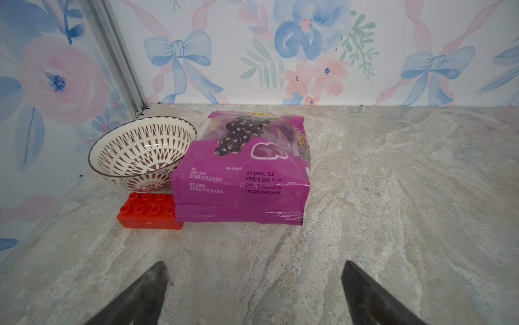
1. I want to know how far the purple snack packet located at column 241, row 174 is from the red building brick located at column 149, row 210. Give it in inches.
4.3
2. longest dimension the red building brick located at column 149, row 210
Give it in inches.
2.4
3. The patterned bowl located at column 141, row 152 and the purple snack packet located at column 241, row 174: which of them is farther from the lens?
patterned bowl
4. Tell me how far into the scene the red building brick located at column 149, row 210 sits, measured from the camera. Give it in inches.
7.6
